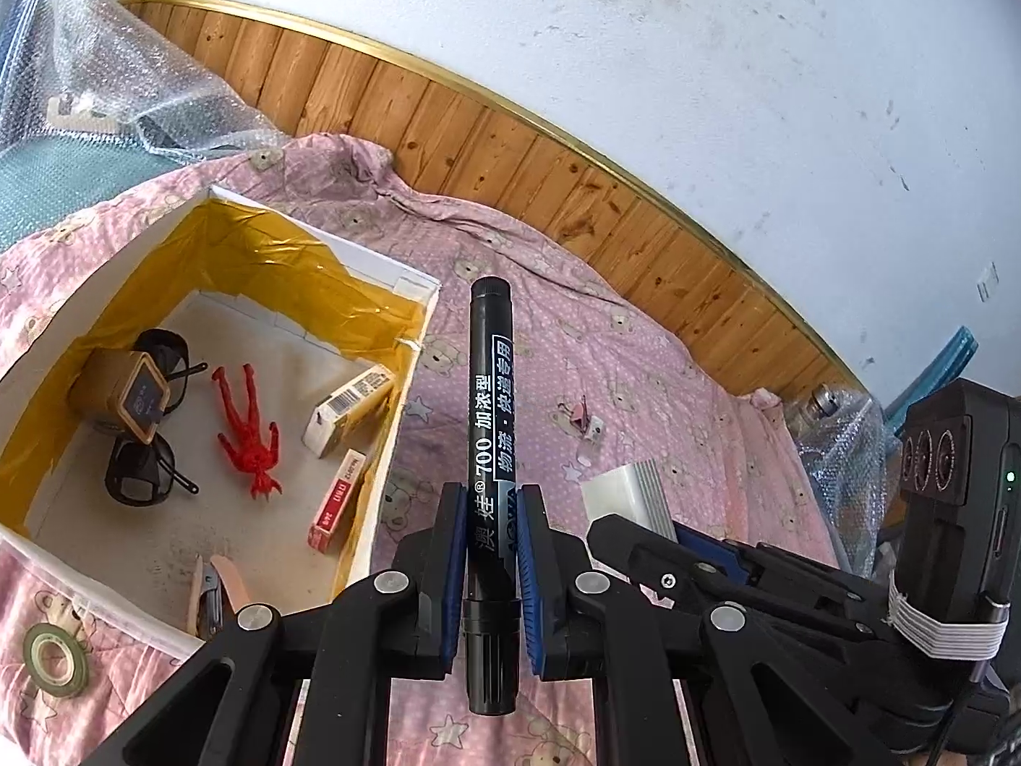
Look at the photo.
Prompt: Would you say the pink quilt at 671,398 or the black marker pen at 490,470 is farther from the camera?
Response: The pink quilt

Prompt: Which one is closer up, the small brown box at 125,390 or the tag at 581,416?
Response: The small brown box

